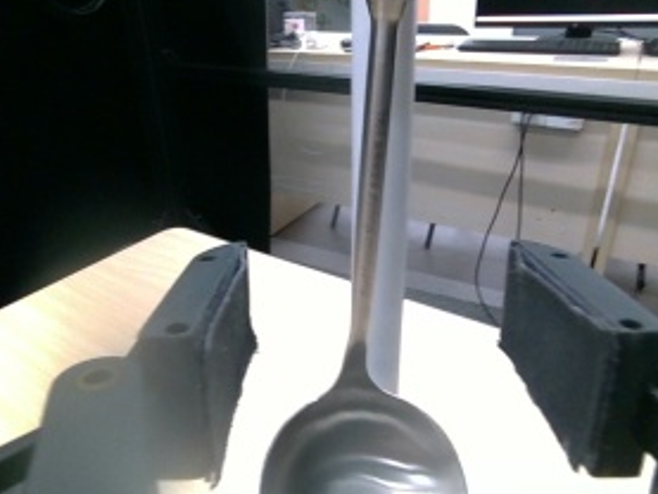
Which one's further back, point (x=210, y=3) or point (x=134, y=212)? Point (x=134, y=212)
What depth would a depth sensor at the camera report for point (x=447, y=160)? 5 feet
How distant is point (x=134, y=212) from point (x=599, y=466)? 5 feet
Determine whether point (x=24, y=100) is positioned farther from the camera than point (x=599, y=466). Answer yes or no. Yes
